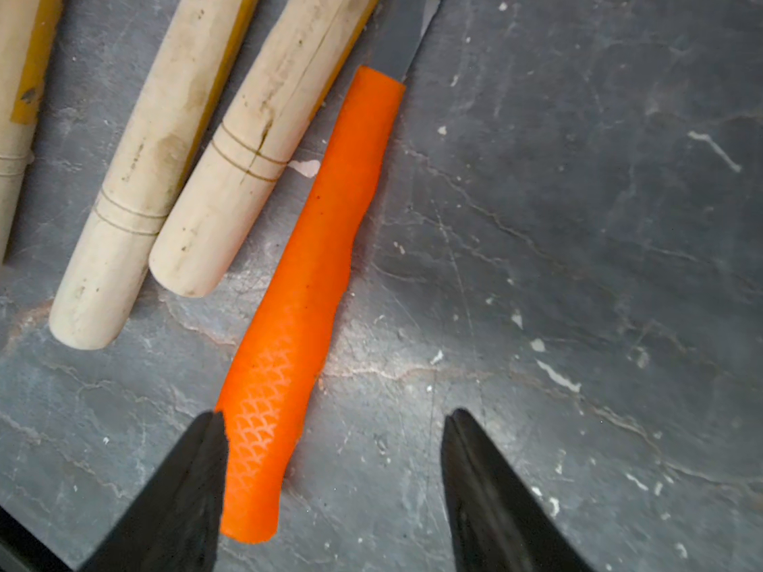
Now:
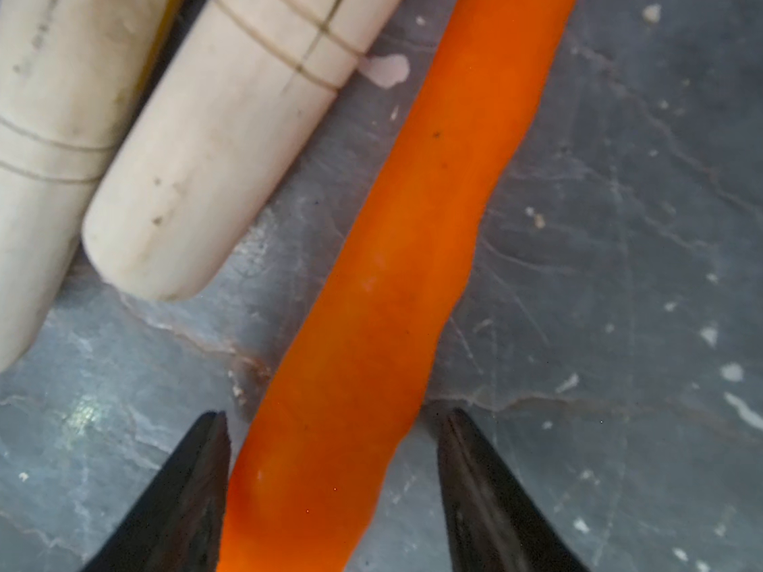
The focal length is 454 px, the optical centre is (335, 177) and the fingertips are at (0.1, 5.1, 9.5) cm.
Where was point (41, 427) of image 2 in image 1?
[119, 403]
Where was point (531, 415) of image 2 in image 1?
[418, 381]
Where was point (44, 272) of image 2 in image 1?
[129, 285]
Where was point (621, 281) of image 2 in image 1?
[456, 286]
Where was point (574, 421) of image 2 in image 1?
[445, 385]
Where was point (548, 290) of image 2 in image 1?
[414, 294]
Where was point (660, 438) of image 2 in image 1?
[502, 395]
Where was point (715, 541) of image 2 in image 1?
[557, 478]
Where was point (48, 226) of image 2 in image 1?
[133, 258]
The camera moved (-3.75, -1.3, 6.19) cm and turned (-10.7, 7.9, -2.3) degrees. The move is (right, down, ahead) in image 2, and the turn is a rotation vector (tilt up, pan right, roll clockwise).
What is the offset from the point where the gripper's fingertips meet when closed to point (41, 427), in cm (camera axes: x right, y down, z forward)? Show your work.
Match in image 1: (119, 403)
Lens distortion: small
Without the rotation = (119, 403) rotated by (10.7, -7.9, 2.3) degrees = (48, 308)
Parallax in y = 308 − 427 = -119 px
Pixels from centre = 308 − 177 = 131 px
Depth = (focal length × move down − pixels from centre × move ahead) ÷ parallax = (454 × (-1.3) − 131 × 6.19) ÷ (-119) = (-590.2 − 810.89) ÷ (-119) = -1401.09 ÷ (-119) = 11.8 cm
Right of the camera ≈ -7.7 cm
Down from the camera ≈ 6.1 cm
Offset = (right, down, depth) − fingertips = (-7.7, 6.1, 11.8) − (0.1, 5.1, 9.5) = (-7.8, 1.0, 2.3) cm
Is that point where the fingertips would close? no
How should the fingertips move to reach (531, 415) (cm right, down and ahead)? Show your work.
Match in image 1: (418, 381)
Lens distortion: small
Without the rotation = (418, 381) rotated by (10.7, -7.9, 2.3) degrees = (345, 286)
Parallax in x = 345 − 531 = -186 px
Pixels from centre = 345 − 335 = 10 px
Depth = (focal length × move right − pixels from centre × move ahead) ÷ parallax = (454 × (-3.75) − 10 × 6.19) ÷ (-186) = (-1702.5 − 61.9) ÷ (-186) = -1764.4 ÷ (-186) = 9.5 cm
Right of the camera ≈ 4.1 cm
Down from the camera ≈ 4.6 cm
Offset = (right, down, depth) − fingertips = (4.1, 4.6, 9.5) − (0.1, 5.1, 9.5) = (4.0, -0.5, 0.0) cm
Is that point where the fingertips would close? maybe
